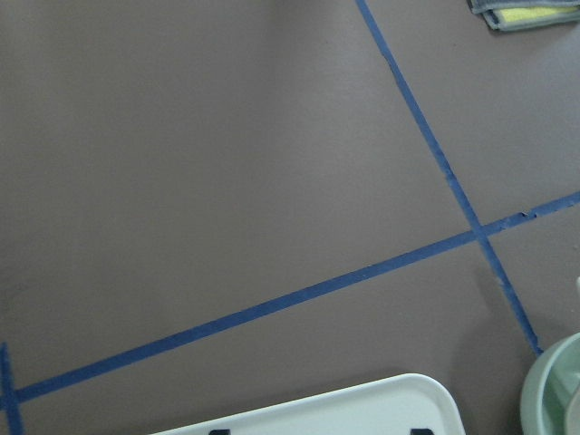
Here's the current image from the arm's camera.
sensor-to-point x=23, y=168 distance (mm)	361
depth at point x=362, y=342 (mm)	339
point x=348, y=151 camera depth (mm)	388
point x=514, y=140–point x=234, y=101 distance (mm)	270
